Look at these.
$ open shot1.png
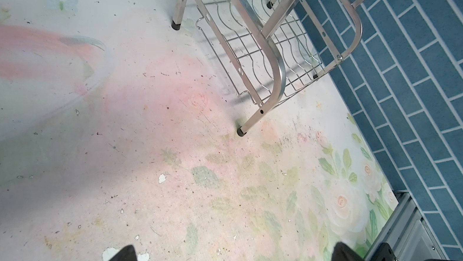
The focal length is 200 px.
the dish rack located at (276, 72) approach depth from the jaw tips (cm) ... 19.2
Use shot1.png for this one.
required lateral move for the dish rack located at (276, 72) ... right
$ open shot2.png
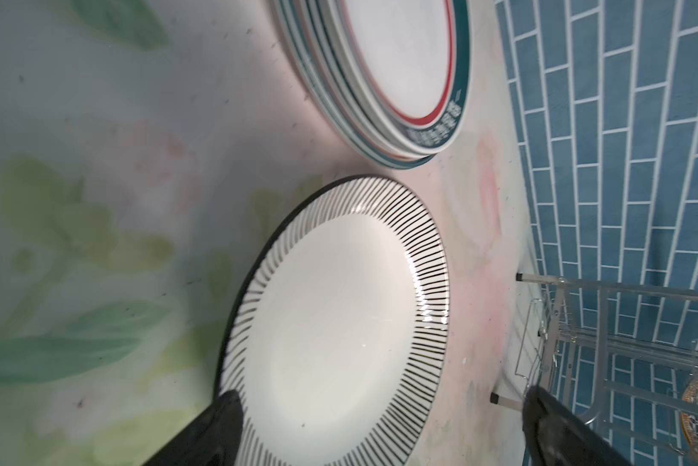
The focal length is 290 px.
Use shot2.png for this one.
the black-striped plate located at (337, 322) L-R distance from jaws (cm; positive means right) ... -3.3
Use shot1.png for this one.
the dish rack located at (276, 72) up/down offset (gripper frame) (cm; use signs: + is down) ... -3.9
